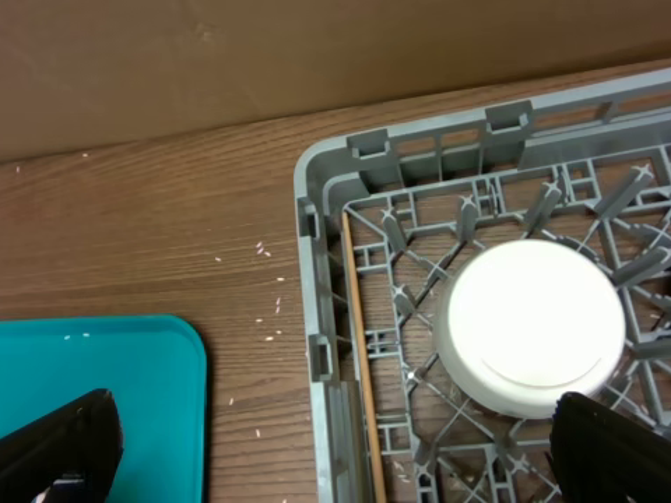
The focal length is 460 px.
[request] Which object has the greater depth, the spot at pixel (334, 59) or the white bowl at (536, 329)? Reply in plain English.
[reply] Farther: the spot at pixel (334, 59)
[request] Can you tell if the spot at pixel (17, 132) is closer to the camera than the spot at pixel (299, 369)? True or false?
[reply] False
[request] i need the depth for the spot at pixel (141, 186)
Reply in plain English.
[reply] Around 48.0 centimeters.
